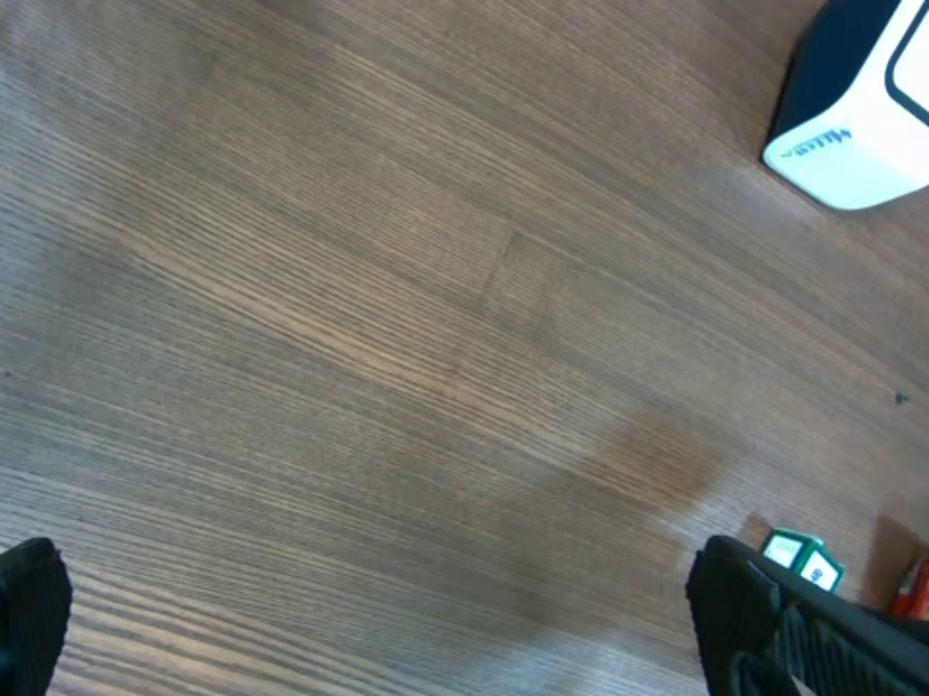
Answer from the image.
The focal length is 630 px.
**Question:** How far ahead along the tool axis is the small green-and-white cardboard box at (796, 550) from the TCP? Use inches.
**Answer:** 8.0

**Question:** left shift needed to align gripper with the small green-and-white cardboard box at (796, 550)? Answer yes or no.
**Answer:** No.

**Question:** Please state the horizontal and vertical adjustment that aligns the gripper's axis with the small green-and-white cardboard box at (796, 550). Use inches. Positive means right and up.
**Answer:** 9.5, -7.5

